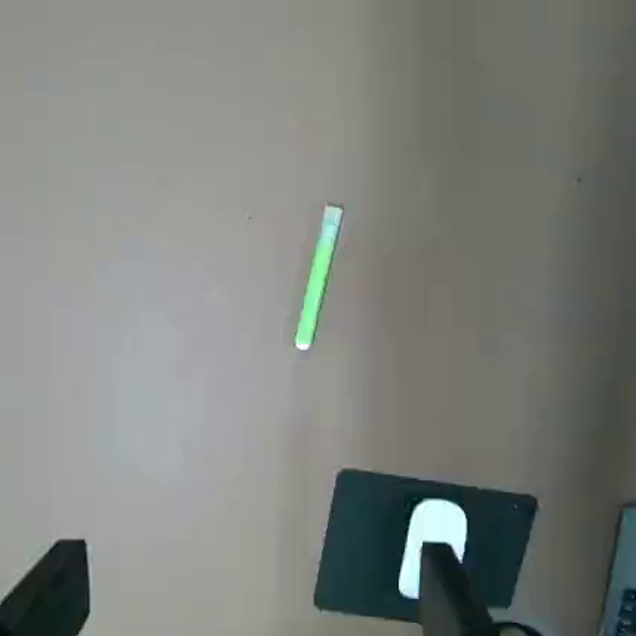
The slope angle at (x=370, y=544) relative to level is 1°.
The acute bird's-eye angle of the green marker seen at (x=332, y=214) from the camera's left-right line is 77°.
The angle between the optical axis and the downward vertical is 8°.
